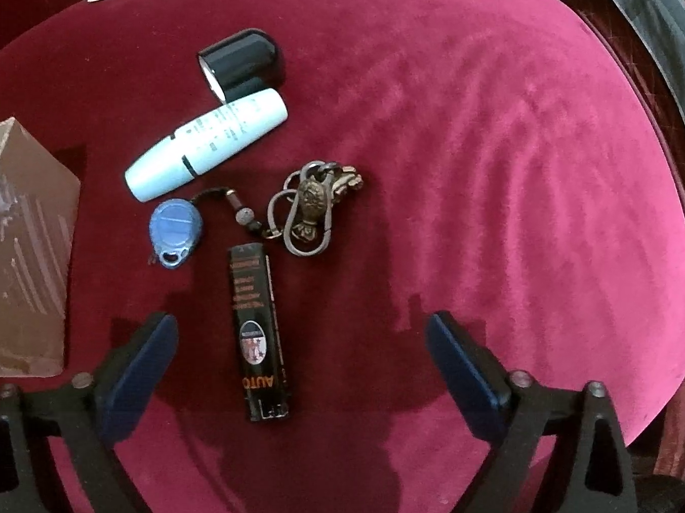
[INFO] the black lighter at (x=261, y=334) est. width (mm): 18
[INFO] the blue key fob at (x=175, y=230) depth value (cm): 14.2
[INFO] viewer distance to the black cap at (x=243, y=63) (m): 0.141
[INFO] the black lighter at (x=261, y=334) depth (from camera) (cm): 12.4
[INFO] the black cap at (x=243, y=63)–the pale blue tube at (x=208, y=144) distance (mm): 46
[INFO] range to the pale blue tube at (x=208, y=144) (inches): 5.5
